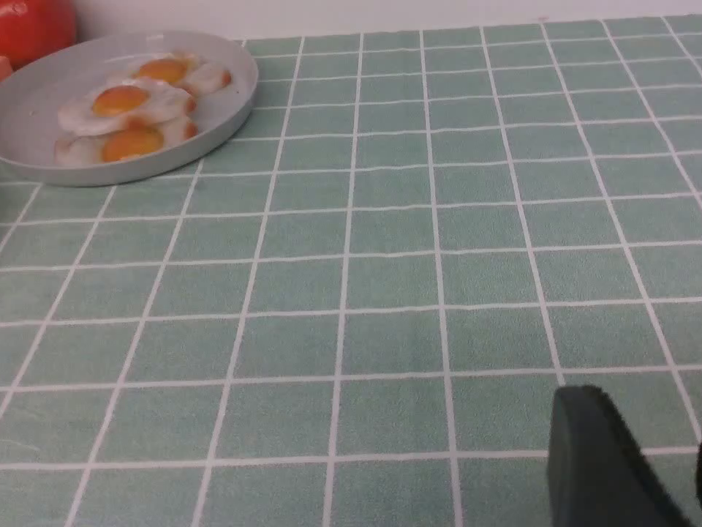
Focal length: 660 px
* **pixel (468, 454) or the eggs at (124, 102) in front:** Pixel (468, 454)
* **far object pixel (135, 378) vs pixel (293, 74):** Pixel (293, 74)
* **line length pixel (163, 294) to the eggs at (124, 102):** 17.4 cm
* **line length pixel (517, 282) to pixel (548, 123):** 15.3 cm
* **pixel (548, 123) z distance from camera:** 42.9 cm
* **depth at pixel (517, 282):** 32.4 cm
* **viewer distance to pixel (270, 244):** 36.4 cm
